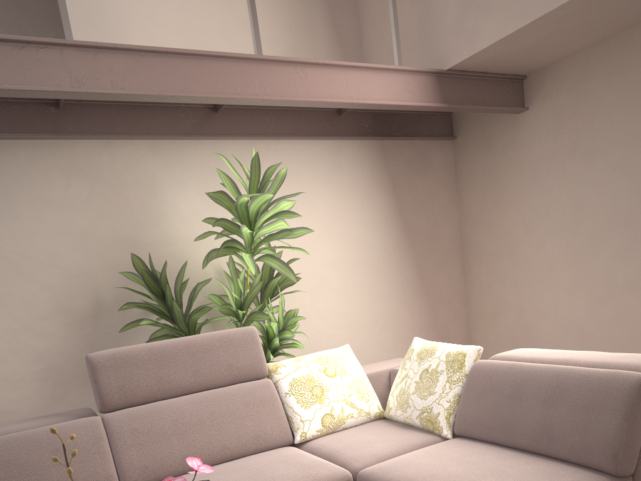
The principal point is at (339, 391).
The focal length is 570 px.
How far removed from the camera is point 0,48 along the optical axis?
2.28m

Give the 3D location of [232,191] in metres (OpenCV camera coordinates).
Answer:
(-0.55, -1.02, 2.90)

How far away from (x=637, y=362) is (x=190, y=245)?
255 cm

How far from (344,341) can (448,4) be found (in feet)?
6.91

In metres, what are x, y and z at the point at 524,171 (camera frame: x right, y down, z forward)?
(1.26, -1.50, 3.86)

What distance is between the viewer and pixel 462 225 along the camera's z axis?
4.47 metres

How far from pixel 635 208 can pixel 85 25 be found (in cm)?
325

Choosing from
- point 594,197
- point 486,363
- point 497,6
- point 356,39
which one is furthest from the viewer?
point 356,39

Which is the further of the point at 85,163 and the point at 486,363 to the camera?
the point at 85,163

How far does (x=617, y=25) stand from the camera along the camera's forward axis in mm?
3026

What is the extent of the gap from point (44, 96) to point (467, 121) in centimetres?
293

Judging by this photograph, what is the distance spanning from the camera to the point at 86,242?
10.3 feet

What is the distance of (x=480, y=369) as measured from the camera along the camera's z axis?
2.43 m

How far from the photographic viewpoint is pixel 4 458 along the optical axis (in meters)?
2.15

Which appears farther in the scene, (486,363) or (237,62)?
(237,62)

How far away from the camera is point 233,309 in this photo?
288 centimetres

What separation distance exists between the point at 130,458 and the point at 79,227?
1533 mm

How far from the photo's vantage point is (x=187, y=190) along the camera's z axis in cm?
339

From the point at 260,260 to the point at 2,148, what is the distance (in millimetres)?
1422

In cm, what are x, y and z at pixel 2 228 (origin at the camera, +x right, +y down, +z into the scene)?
(-175, -85, 294)

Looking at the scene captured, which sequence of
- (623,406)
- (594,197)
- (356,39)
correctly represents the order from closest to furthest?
1. (623,406)
2. (594,197)
3. (356,39)

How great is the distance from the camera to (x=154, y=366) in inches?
98.5

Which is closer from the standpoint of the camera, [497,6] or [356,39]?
[497,6]
